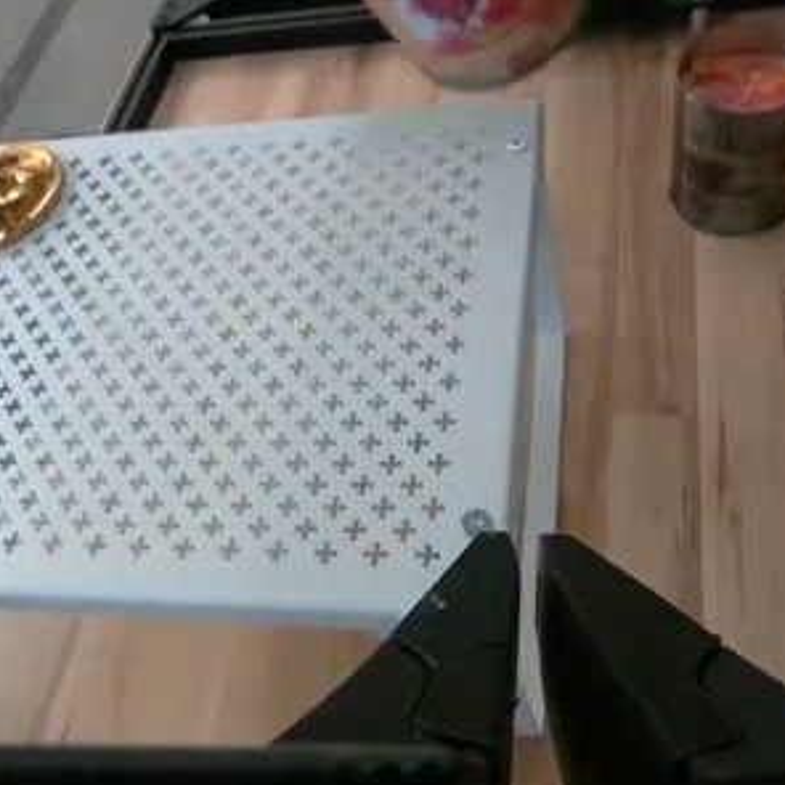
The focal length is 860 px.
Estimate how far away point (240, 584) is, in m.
0.266
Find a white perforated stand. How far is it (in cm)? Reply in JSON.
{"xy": [192, 409], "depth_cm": 30.8}
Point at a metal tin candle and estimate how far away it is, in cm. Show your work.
Position in the image: (751, 70)
Edge pixels: (719, 231), (759, 26)
Span in the image = sqrt((759 - 719)**2 + (231 - 26)**2) = 209 px
True span ~ 11.3 cm
Distance = focal length * true span / span in the image = 860 * 11.3 / 209 = 46.5 cm
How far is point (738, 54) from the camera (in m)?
0.479
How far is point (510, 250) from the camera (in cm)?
32.1
